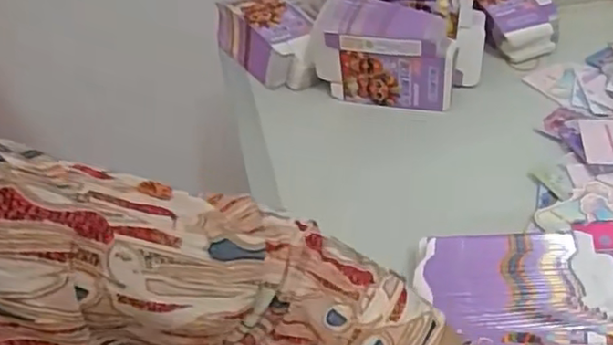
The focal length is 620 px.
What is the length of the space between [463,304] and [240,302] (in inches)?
7.18

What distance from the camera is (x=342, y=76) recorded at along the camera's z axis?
70.0 centimetres

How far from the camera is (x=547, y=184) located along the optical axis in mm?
569

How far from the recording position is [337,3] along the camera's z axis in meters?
0.70

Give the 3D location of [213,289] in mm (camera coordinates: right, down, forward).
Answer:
(-43, 57, 308)

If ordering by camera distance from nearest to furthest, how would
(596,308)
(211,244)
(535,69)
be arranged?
(211,244) < (596,308) < (535,69)

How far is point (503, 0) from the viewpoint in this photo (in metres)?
0.77

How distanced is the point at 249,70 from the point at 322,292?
47.8cm

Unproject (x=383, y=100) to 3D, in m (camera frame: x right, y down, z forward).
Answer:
(0.088, -0.079, 0.705)

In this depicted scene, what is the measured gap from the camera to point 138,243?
285 mm

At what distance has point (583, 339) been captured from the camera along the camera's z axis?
392mm

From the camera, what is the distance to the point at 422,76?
670 mm

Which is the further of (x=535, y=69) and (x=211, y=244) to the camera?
(x=535, y=69)

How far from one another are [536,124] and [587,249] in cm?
22.4

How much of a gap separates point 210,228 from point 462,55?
0.46 meters

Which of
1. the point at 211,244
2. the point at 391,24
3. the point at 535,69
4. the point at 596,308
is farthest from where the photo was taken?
the point at 535,69

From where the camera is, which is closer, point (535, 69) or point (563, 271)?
point (563, 271)

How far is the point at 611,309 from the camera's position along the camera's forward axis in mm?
406

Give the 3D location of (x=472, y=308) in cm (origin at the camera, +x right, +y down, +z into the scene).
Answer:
(11.7, 9.6, 42.1)

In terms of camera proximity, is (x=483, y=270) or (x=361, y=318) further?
(x=483, y=270)

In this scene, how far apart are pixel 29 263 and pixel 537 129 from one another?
1.767 feet

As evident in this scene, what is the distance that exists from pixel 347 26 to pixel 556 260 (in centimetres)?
35.3

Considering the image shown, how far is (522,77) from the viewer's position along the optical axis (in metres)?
0.73
